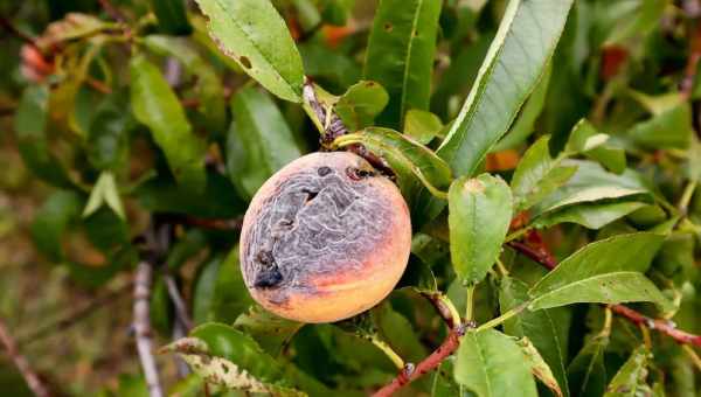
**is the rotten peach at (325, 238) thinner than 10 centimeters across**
Yes

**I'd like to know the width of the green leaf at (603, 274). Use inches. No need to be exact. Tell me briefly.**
The green leaf at (603, 274) has a width of 1 inch.

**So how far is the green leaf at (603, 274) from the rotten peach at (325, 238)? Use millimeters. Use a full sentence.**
The straight-line distance between the green leaf at (603, 274) and the rotten peach at (325, 238) is 113 millimeters.

